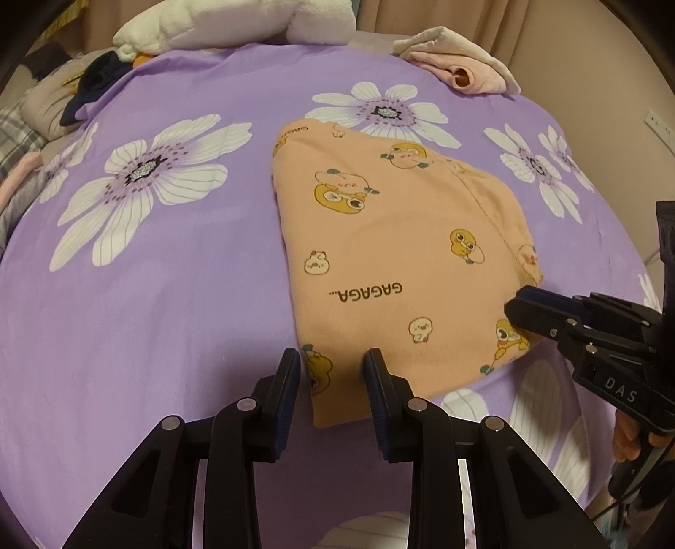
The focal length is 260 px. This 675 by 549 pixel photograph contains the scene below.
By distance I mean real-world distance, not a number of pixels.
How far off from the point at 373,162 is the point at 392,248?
0.09 meters

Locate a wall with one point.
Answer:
(611, 85)

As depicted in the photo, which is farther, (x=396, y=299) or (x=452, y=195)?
(x=452, y=195)

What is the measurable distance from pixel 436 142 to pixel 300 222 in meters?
0.26

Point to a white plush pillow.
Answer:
[236,21]

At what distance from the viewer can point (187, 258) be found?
153 mm

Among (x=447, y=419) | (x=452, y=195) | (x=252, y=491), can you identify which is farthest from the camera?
(x=452, y=195)

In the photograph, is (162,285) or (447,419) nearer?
(447,419)

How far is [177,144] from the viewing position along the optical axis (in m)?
0.23

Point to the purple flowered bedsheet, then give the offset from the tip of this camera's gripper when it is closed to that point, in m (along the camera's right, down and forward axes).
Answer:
[147,295], offset (-0.121, -0.031, 0.005)

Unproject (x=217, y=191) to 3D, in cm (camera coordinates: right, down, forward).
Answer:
(-9.9, -8.2, 19.0)

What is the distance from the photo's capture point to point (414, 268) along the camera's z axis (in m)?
0.14

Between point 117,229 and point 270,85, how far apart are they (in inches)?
13.72

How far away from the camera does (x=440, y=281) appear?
5.39 inches

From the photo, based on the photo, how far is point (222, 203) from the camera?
18.3cm

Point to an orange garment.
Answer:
[404, 262]

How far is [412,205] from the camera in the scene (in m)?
0.17

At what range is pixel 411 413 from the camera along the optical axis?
0.07 meters

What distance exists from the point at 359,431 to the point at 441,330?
0.07 meters

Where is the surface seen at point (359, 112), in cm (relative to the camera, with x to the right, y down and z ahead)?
(3.3, -25.1, 30.7)

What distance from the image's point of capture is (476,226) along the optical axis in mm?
162
